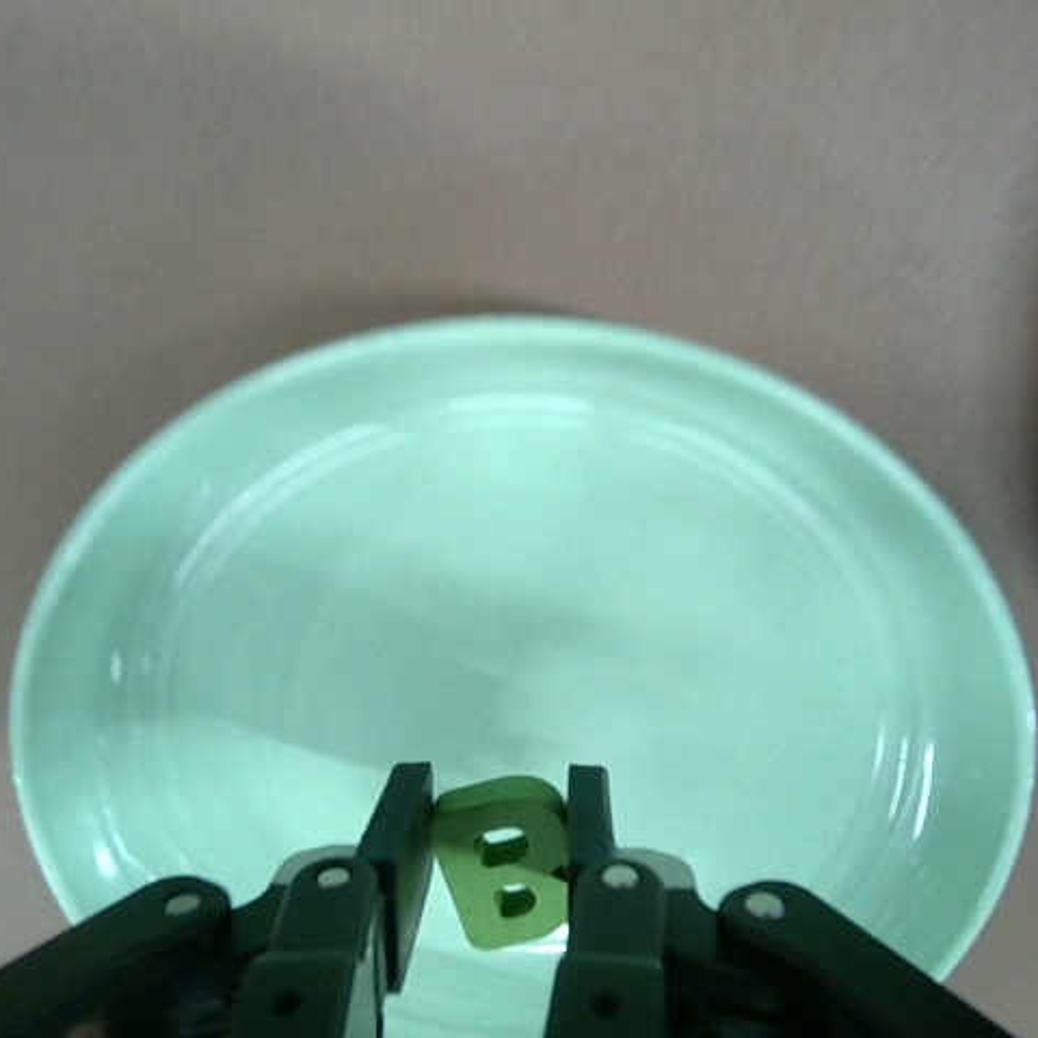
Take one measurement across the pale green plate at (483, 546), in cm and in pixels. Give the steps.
Actual span ≈ 17.5 cm
Opposite edges: (34, 599), (1022, 665)
Span in the image = √((1022 - 34)² + (665 - 599)²) = 990 px
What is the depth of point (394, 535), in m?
0.165
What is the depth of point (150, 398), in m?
0.161
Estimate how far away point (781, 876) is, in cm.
19.4
